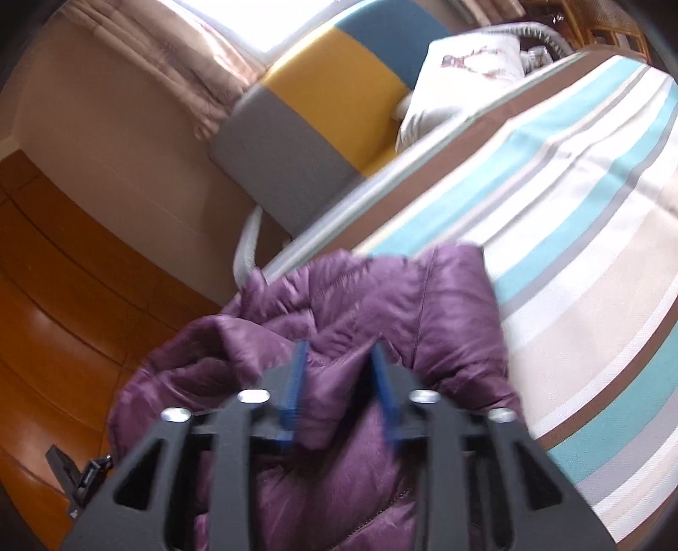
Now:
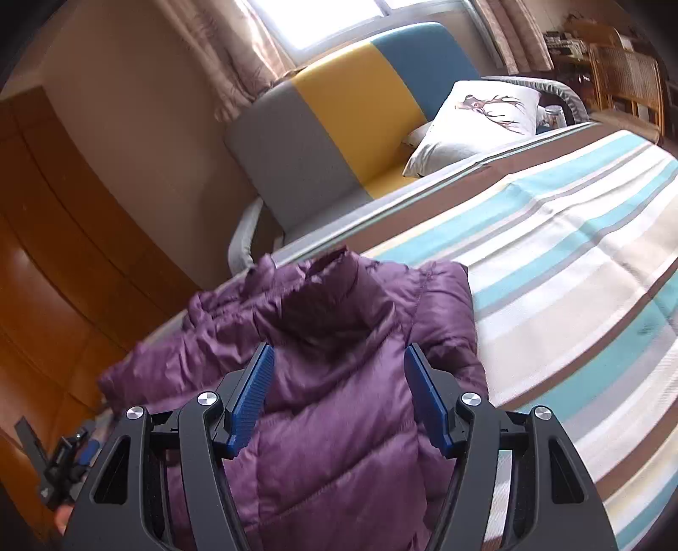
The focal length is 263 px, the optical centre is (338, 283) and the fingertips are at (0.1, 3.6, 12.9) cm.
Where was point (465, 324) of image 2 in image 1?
[488, 338]
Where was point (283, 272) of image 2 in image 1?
[272, 289]
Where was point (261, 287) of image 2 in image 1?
[252, 308]
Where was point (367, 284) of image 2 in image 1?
[357, 293]
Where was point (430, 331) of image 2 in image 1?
[439, 356]
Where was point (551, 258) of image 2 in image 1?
[585, 215]
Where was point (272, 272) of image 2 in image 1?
[262, 290]
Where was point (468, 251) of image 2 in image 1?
[480, 223]
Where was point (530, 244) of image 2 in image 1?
[555, 200]
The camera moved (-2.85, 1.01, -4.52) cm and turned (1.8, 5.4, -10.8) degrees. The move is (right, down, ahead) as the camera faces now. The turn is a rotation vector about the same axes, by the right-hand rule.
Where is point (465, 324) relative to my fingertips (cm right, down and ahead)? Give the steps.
Match in image 1: (488, 338)
Lens distortion: significant, but it mostly cancels in the depth
With the camera's turn undone = (488, 338) rotated by (-1.8, -5.4, 10.8) degrees = (445, 368)
Shift in y = 368 - 324 = 44 px
Pixels from centre = 368 - 283 = 85 px
Depth = (focal length · move down - pixels from centre · move ahead) / shift = (263 · 1.01 - 85 · (-4.52)) / 44 = (265.63 - (-384.2)) / 44 = 649.83 / 44 = 14.8 cm
Right of the camera ≈ 7.9 cm
Down from the camera ≈ 2.6 cm
Offset = (right, down, depth) - fingertips = (7.9, 2.6, 14.8) - (0.1, 3.6, 12.9) = (7.8, -1.0, 1.9) cm
Between the fingers? no
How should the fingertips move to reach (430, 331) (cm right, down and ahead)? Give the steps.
Match in image 1: (439, 356)
Lens distortion: small
With the camera's turn undone = (439, 356) rotated by (-1.8, -5.4, 10.8) degrees = (397, 378)
Shift in y = 378 - 331 = 47 px
Pixels from centre = 378 - 283 = 95 px
Depth = (focal length · move down - pixels from centre · move ahead) / shift = (263 · 1.01 - 95 · (-4.52)) / 47 = (265.63 - (-429.4)) / 47 = 695.03 / 47 = 14.8 cm
Right of the camera ≈ 5.5 cm
Down from the camera ≈ 2.9 cm
Offset = (right, down, depth) - fingertips = (5.5, 2.9, 14.8) - (0.1, 3.6, 12.9) = (5.4, -0.7, 1.9) cm
Between the fingers? no
